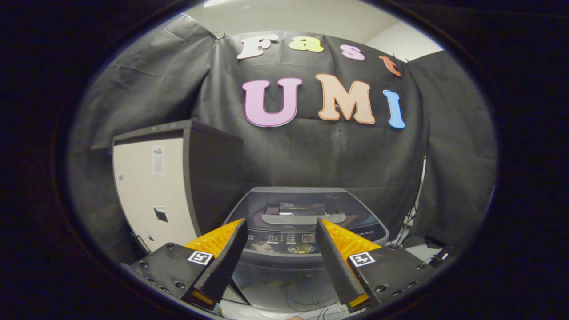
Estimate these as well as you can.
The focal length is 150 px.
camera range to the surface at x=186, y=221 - 20.6 centimeters
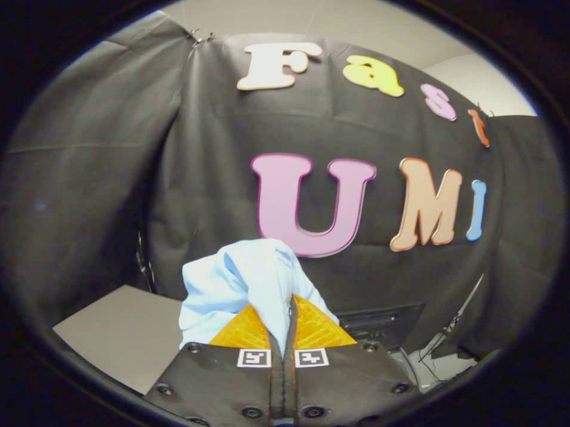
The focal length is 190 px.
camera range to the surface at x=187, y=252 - 49.4 centimeters
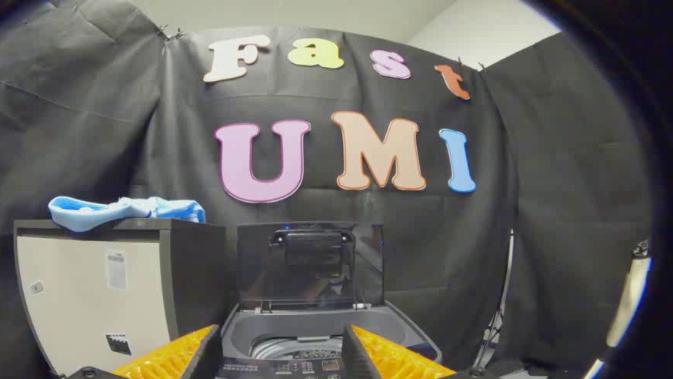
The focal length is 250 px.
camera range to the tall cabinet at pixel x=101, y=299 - 18.9 centimeters
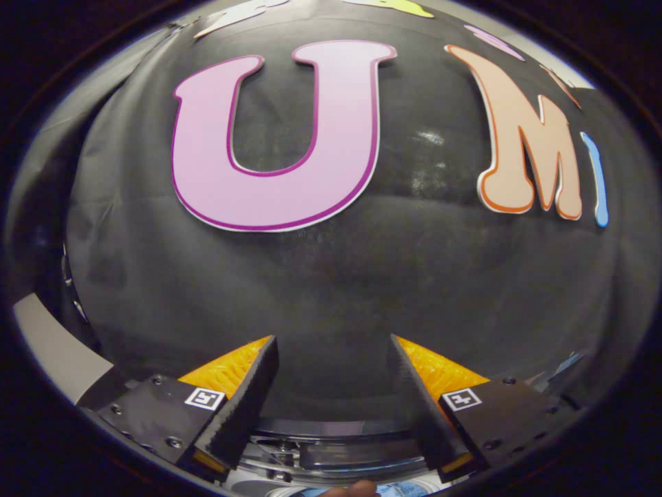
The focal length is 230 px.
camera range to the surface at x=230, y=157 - 21.3 centimeters
